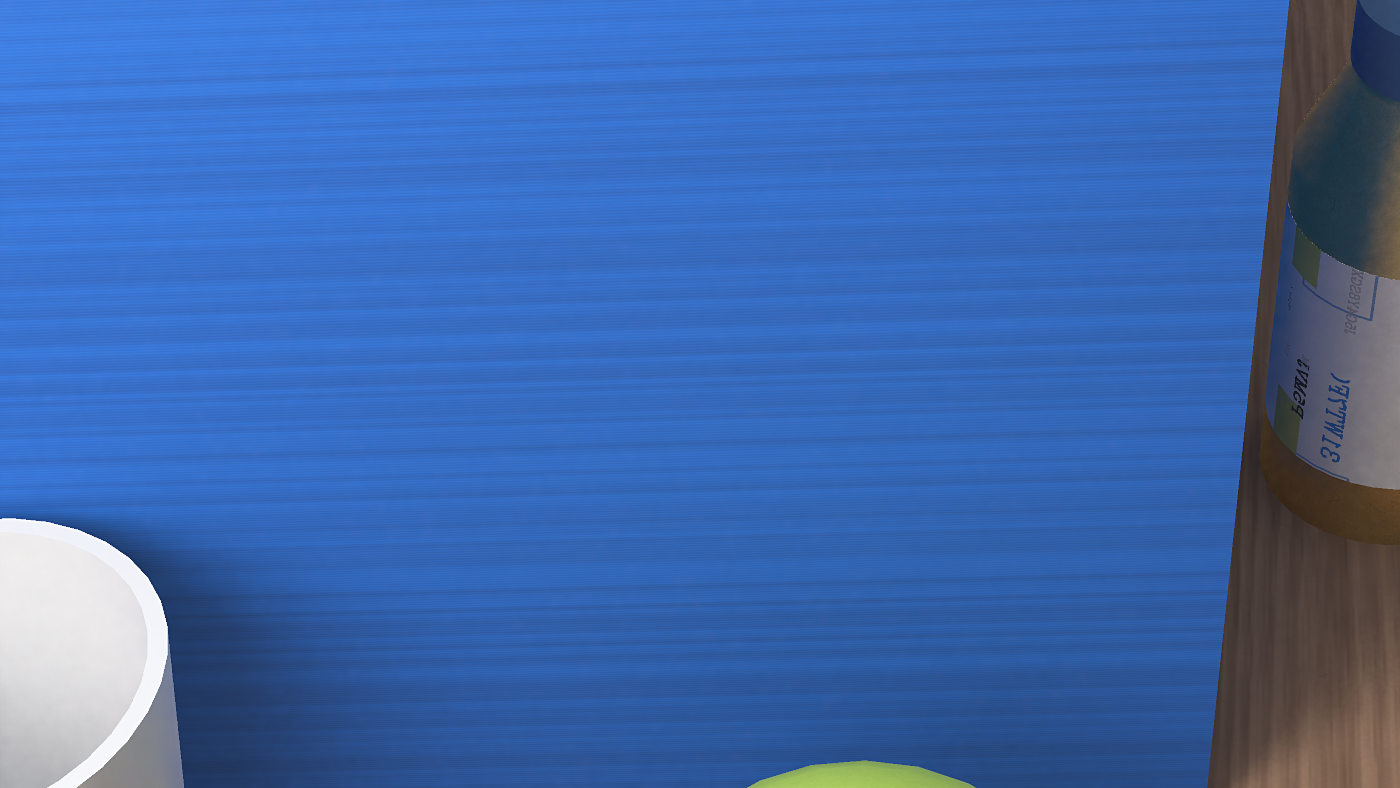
Q: Camera-to-spot at pixel (1027, 585) range? I need it in cm.
A: 43.3 centimetres
Q: does the spot at pixel (516, 750) exceed 30 centimetres in distance from the camera
A: yes
Q: Which of the two, the spot at pixel (1032, 302) or the spot at pixel (1251, 409), is further from the camera?
A: the spot at pixel (1251, 409)
Q: Depth reading at the spot at pixel (530, 251)? I need it in cm.
A: 38.9 centimetres
Q: Please tell me the depth of the spot at pixel (1292, 51) as seen from the camera. I need it in cm.
A: 63.7 centimetres
Q: The spot at pixel (1379, 78): less than 20 centimetres from camera?
A: no
